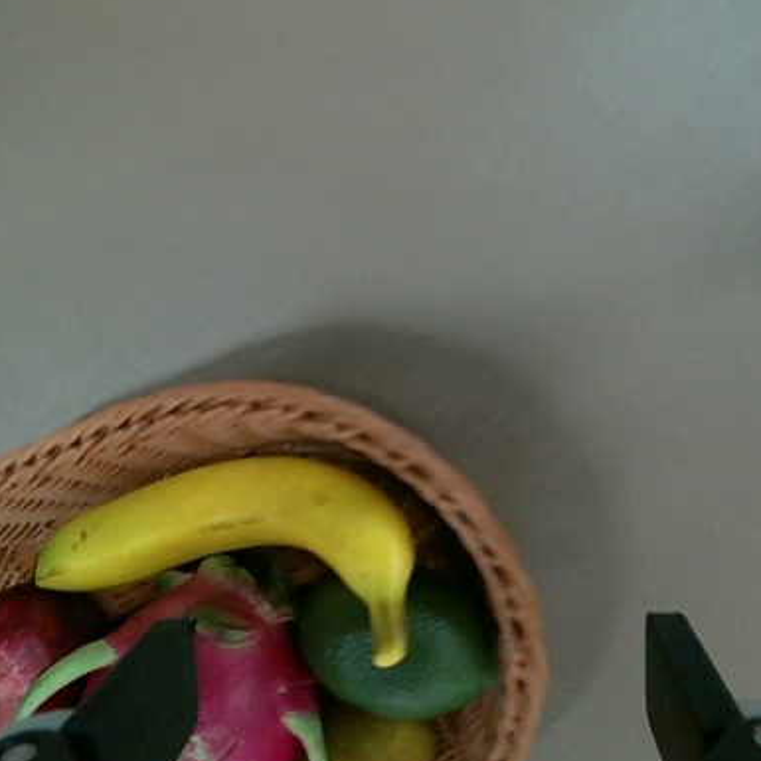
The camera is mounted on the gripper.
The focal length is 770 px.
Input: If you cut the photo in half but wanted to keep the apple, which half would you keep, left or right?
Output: Left.
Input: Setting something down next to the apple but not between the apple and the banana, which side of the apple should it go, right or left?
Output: Left.
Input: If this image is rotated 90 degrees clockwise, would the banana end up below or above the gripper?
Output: Above.
